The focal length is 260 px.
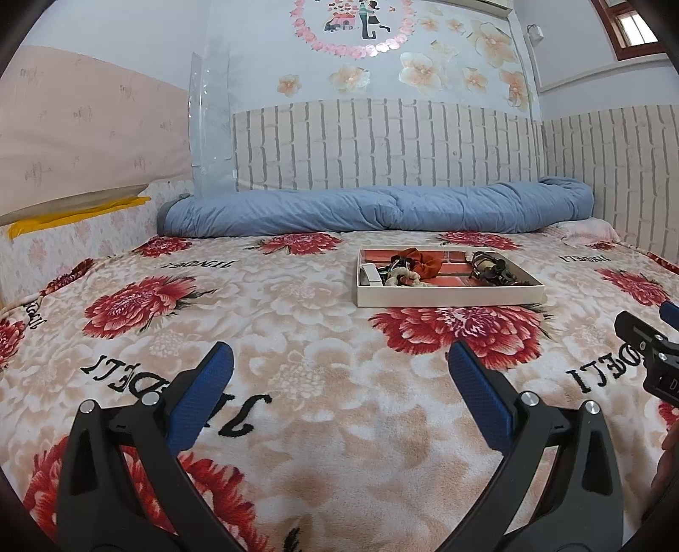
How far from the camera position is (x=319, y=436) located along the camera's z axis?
17.7 cm

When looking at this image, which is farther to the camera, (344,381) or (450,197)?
(450,197)

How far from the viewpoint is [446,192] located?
98.2cm

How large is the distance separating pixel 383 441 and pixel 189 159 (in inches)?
58.83

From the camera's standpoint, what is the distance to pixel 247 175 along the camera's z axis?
1296 millimetres

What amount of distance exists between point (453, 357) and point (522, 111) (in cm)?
172.9

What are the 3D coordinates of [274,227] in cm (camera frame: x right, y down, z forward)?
(-23.4, -15.6, 92.0)

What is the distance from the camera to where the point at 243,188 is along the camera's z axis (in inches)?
51.93

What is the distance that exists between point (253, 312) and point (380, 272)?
25.0cm

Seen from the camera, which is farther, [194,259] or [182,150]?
[182,150]

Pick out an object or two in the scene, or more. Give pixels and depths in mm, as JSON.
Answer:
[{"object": "small white box", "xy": [370, 275], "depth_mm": 418}, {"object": "shallow cream tray", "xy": [450, 299], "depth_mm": 371}, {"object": "rolled blue duvet", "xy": [374, 210], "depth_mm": 905}, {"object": "red-orange scrunchie", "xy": [418, 260], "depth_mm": 493}]

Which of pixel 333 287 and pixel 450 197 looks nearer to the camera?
pixel 333 287

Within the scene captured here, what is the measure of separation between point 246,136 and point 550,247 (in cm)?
148.6

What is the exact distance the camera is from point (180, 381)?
7.3 cm

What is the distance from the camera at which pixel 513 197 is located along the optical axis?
87.2 centimetres

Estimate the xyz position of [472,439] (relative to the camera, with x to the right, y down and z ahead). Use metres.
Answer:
(0.105, 0.134, 0.157)

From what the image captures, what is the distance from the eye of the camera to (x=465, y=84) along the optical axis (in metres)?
1.06

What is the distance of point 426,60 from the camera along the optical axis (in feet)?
3.39
